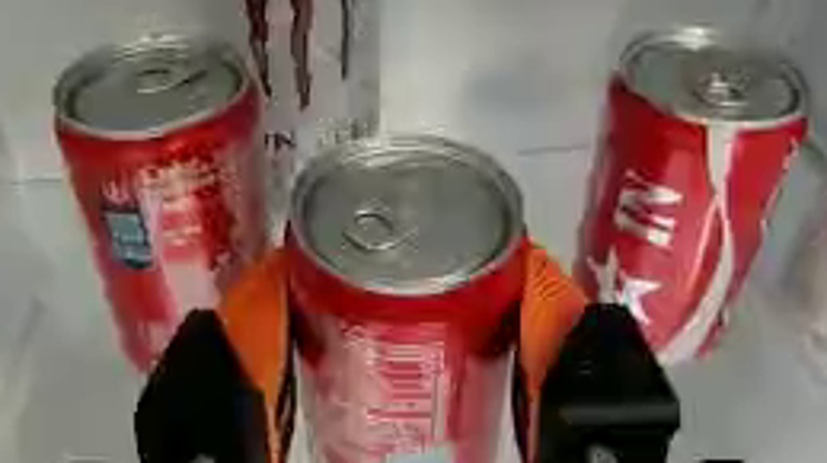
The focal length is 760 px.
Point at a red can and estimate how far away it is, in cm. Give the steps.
Position in the image: (158, 119)
Opposite edges: (88, 219), (259, 166)
Size in the image = √((259 − 88)² + (219 − 166)²) = 179 px
Real size ≈ 4.7 cm
Distance from the camera = focal length × real size / size in the image = 760 × 4.7 / 179 = 20.0 cm
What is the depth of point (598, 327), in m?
0.148
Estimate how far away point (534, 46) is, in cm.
35.6
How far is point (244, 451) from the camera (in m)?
0.126
